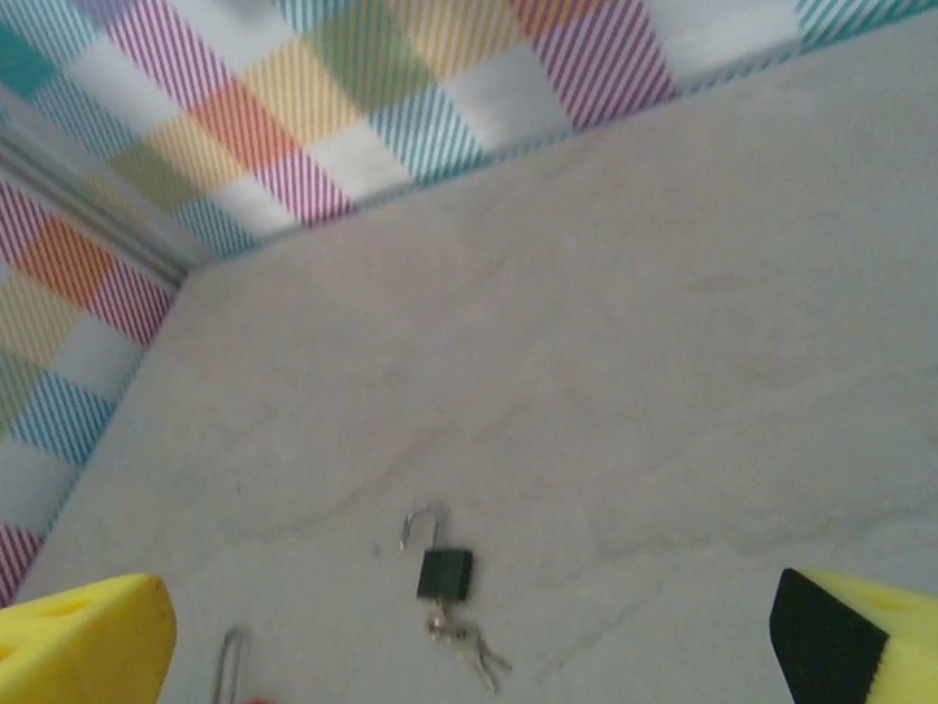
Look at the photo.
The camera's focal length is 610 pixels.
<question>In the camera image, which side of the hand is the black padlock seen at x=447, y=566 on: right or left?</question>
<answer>left</answer>
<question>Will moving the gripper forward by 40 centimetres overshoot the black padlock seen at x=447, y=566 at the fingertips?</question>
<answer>yes</answer>
